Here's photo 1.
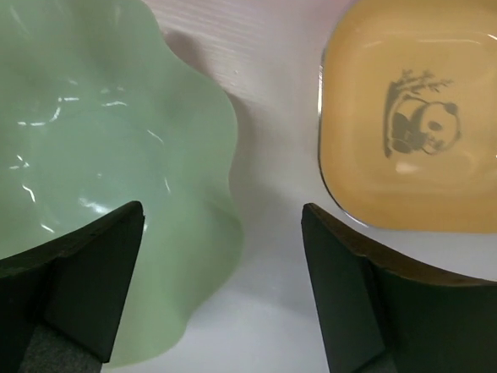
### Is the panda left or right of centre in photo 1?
Right.

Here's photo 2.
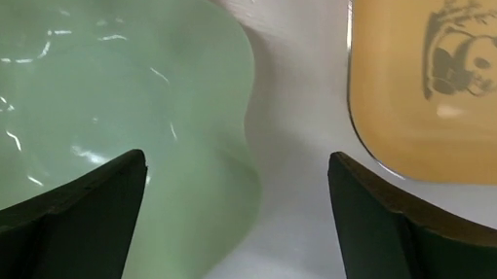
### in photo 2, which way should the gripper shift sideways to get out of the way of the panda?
Left.

